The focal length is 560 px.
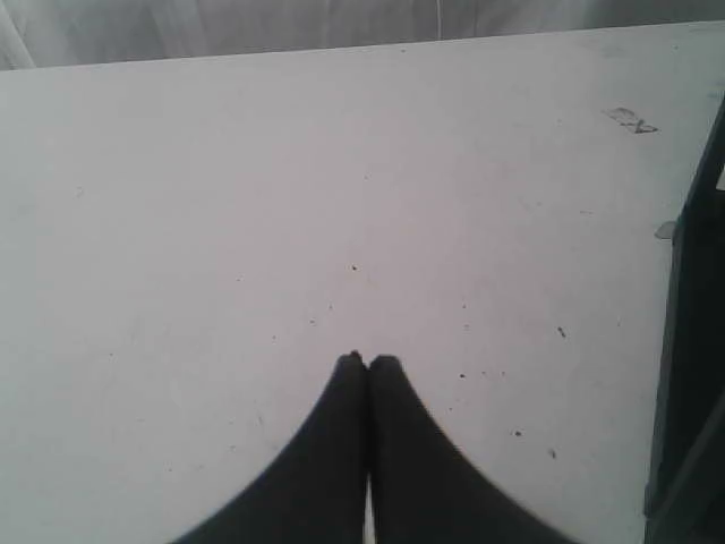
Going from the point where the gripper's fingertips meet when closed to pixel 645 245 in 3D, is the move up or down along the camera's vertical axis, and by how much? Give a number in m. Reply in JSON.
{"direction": "up", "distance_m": 0.033}

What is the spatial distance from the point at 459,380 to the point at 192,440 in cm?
13.8

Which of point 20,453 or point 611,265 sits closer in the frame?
point 20,453

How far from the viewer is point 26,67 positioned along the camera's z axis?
80.4 centimetres

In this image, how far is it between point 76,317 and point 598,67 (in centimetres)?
53.2

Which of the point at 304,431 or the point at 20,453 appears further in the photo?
the point at 20,453

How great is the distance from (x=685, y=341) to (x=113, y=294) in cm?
33.6

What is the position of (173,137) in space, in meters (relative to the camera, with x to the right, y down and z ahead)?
(-0.177, -0.103, 0.530)

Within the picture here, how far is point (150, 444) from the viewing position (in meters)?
0.278

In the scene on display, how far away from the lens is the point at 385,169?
456mm

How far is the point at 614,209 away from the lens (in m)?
0.393

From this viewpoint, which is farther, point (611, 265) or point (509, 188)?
point (509, 188)

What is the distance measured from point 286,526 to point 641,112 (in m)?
0.525

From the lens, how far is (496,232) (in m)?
0.381

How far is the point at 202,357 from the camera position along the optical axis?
318 mm

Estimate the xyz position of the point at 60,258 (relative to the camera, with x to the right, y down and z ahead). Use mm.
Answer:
(-212, 8, 397)

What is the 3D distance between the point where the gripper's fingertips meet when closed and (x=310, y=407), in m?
0.175

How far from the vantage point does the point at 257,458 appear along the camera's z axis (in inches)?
10.52

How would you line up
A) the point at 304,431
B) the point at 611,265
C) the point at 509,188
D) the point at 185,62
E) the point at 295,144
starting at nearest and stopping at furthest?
the point at 304,431, the point at 611,265, the point at 509,188, the point at 295,144, the point at 185,62

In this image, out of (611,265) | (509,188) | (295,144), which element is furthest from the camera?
(295,144)

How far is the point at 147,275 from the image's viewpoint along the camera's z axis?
37.5cm

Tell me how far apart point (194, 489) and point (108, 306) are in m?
0.148

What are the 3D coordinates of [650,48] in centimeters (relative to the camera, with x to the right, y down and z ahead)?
(31.2, -21.4, 60.7)

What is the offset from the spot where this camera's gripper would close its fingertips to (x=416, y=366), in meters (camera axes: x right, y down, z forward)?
(0.028, 0.033, 0.181)

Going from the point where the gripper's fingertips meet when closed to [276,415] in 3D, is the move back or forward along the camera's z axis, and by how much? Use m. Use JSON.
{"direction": "forward", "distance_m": 0.165}

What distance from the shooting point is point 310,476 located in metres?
0.073

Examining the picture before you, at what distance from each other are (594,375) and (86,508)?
25.2 centimetres
